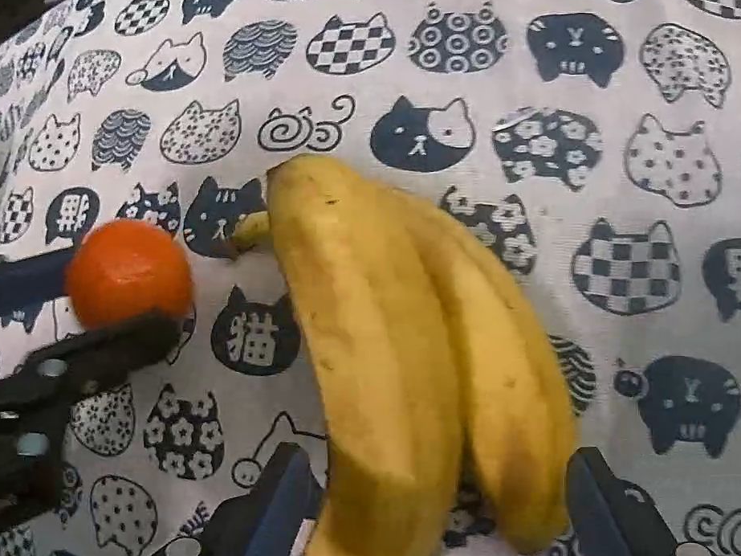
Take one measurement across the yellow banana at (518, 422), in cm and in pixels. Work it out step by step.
True size ≈ 9.6 cm
Edges: (460, 224), (552, 539)
Size in pixels = sqrt((552 - 460)^2 + (539 - 224)^2) = 328 px
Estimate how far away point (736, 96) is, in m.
0.15
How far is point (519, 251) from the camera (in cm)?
16.8
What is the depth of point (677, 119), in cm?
16.0
